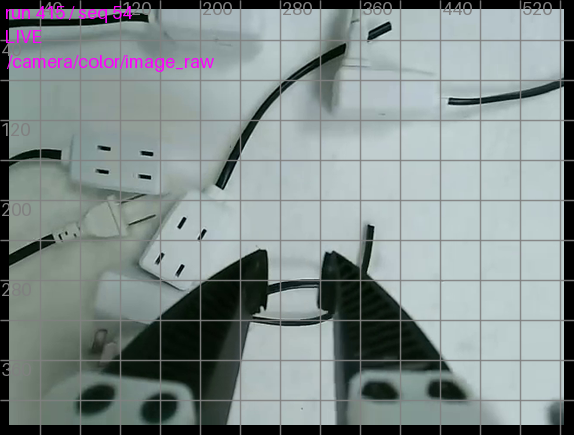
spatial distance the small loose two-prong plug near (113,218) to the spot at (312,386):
14.9cm
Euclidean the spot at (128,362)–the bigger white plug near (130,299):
13.6cm
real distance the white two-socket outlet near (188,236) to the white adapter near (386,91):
12.2cm
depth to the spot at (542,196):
22.1cm
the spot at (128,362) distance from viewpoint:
8.3cm
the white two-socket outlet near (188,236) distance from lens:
20.5cm
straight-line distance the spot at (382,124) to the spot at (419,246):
7.2cm
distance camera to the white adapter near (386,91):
18.9cm
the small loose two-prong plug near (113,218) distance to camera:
20.9cm
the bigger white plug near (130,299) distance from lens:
21.0cm
